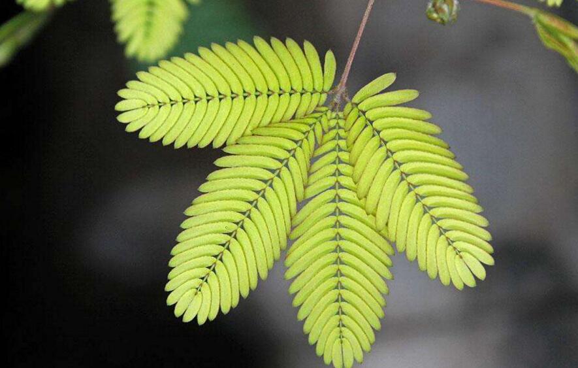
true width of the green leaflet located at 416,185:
0.9 inches
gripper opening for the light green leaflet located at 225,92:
0.9 inches
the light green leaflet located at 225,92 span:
1.9 inches
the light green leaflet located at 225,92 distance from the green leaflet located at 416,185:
1.8 inches
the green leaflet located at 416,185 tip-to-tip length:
2.0 inches
